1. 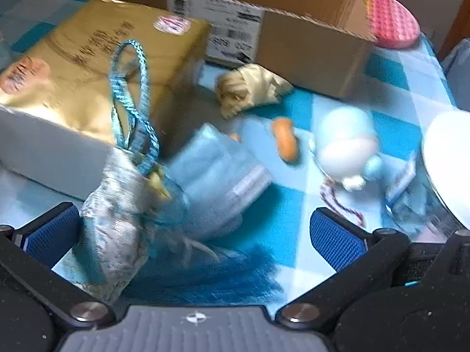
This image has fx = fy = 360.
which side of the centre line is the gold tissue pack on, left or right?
Left.
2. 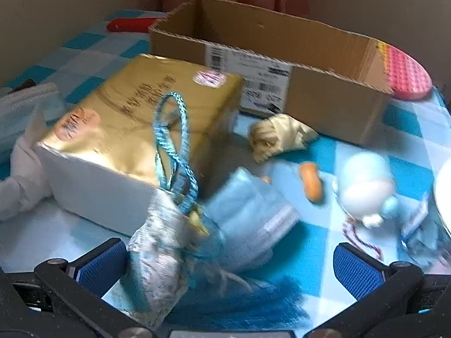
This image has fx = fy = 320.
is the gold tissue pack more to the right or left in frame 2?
Left.
